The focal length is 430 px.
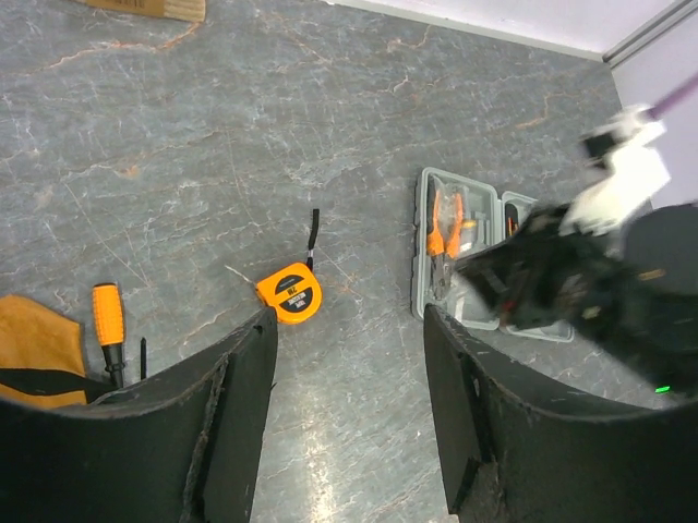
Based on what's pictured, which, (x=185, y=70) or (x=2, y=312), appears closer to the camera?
(x=2, y=312)

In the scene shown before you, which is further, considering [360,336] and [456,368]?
[360,336]

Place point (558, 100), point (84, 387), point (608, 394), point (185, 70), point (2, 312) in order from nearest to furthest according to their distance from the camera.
point (84, 387) < point (2, 312) < point (185, 70) < point (608, 394) < point (558, 100)

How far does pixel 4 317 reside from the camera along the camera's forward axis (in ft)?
1.134

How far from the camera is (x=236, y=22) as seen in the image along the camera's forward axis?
0.523 meters

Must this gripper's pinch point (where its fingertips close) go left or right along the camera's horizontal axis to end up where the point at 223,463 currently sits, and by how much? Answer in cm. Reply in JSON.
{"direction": "left", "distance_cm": 2.5}

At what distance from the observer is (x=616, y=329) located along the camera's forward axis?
0.267m

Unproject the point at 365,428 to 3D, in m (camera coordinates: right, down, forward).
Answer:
(0.011, 0.181, 0.464)

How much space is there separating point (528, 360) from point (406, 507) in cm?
25.0

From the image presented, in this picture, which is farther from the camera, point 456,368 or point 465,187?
point 465,187

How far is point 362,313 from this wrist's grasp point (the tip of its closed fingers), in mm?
348

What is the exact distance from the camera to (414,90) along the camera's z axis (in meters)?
0.612

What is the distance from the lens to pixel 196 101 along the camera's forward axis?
0.479 m

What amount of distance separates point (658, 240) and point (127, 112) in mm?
480

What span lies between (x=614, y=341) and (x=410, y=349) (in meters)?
0.264

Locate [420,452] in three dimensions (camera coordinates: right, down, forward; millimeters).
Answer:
(73, 215, 481)

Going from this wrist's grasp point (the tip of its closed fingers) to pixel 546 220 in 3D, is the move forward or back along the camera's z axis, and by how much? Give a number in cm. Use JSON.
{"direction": "forward", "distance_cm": 15.2}

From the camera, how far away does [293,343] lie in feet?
1.494

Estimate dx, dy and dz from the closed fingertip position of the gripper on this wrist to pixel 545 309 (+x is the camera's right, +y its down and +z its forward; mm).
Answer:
(147, 16, 174)

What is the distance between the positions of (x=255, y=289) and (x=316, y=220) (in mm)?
110

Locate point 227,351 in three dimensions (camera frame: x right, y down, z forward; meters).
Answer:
(-0.031, 0.021, 0.102)

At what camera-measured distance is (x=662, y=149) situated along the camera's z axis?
78.4 centimetres

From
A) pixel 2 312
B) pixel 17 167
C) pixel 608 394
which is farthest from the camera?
pixel 608 394

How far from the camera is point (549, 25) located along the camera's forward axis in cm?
74.4

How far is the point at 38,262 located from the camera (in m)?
0.383

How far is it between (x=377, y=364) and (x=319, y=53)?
15.97 inches
